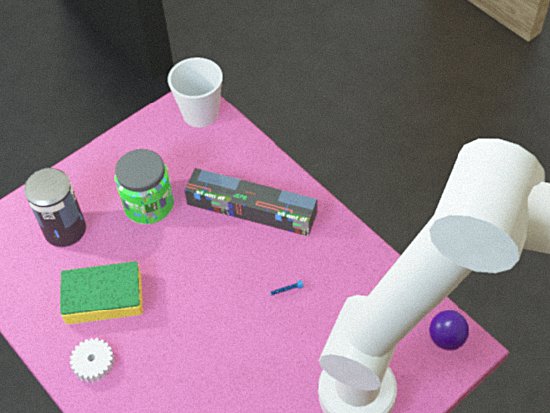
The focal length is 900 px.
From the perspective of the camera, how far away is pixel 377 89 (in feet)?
9.241

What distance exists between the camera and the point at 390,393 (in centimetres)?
120.7

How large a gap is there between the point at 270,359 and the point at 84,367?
259 millimetres

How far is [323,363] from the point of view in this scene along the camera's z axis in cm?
109.6

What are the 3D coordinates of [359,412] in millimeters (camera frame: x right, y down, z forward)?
(112, 273, 1194)

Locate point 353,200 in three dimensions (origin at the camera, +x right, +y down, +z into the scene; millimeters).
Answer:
(225, -17, 2581)

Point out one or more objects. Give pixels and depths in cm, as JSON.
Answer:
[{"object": "ball", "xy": [449, 330], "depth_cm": 123.6}, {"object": "sponge", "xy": [100, 293], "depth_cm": 130.9}, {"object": "jar", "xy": [144, 186], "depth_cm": 133.7}, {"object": "gear", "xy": [89, 354], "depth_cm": 127.4}]

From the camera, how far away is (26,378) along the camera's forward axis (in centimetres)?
230.4

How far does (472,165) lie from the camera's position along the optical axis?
2.547 ft

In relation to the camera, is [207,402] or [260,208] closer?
[207,402]

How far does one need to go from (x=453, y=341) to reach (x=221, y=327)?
0.331m

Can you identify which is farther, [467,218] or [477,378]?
[477,378]

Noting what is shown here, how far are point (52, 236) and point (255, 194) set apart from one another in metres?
0.313

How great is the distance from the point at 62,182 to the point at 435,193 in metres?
1.483

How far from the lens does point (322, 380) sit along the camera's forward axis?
1221 mm

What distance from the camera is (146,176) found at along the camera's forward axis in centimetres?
134.5

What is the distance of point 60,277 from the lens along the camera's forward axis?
132.7 centimetres

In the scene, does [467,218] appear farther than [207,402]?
No
